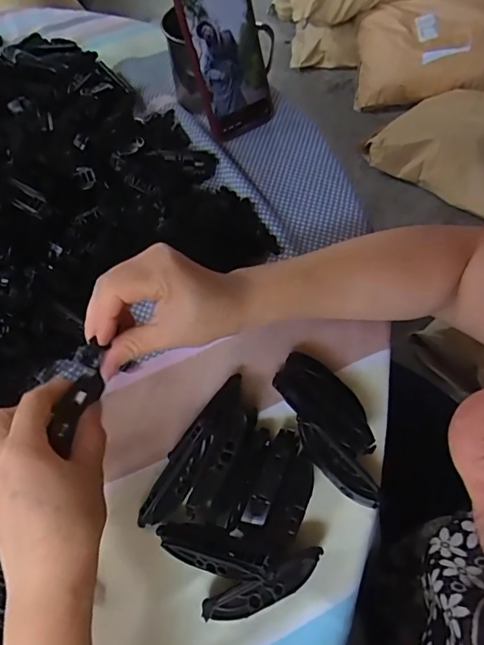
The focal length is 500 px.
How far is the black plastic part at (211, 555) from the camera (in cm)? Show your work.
Edge pixels: (156, 530), (267, 570)
Actual size ≈ 7.5 cm
Size in pixels = sqrt((267 - 156)^2 + (570 - 530)^2) = 118 px
Distance from the camera = focal length * actual size / size in pixels = 500 * 7.5 / 118 = 31.8 cm
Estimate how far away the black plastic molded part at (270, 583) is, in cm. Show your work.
Edge pixels: (202, 615), (323, 553)
Actual size ≈ 8.4 cm
Size in pixels = sqrt((323 - 202)^2 + (615 - 553)^2) = 136 px
Distance from the camera = focal length * actual size / size in pixels = 500 * 8.4 / 136 = 30.9 cm
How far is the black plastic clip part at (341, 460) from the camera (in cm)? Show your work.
Edge pixels: (297, 421), (377, 505)
Actual size ≈ 8.1 cm
Size in pixels = sqrt((377 - 297)^2 + (505 - 421)^2) = 116 px
Distance from the camera = focal length * actual size / size in pixels = 500 * 8.1 / 116 = 34.9 cm
